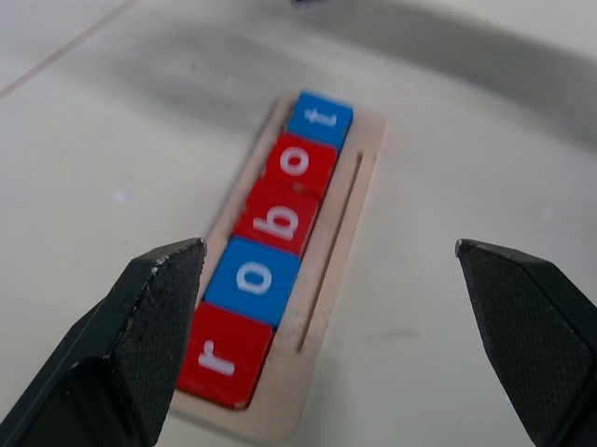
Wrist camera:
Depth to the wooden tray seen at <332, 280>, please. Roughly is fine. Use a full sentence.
The distance from the camera to the wooden tray seen at <332, 280> is 0.16 meters.
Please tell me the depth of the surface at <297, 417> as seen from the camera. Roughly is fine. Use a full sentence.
The z-distance from the camera to the surface at <297, 417> is 0.13 meters.
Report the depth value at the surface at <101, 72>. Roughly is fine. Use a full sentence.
The surface at <101, 72> lies at roughly 0.21 meters from the camera.
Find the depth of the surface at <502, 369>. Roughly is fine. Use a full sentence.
Looking through the camera, the surface at <502, 369> is about 0.08 meters away.
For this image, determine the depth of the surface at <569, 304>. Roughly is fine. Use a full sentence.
The photo places the surface at <569, 304> at a depth of 0.06 meters.
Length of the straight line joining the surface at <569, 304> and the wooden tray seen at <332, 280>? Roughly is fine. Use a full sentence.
From the surface at <569, 304> to the wooden tray seen at <332, 280> it is 0.10 meters.
